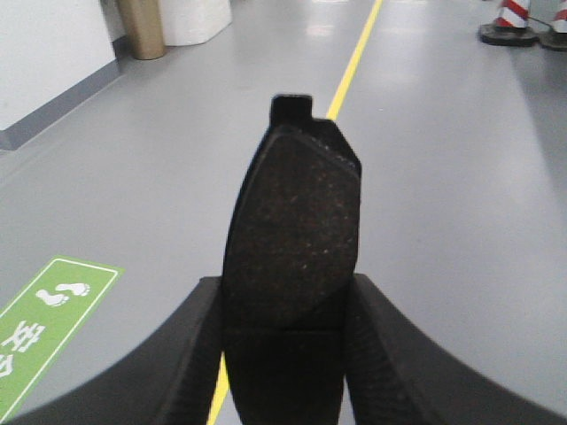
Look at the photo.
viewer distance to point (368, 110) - 8 ft
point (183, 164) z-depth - 7 ft
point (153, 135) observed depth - 8 ft
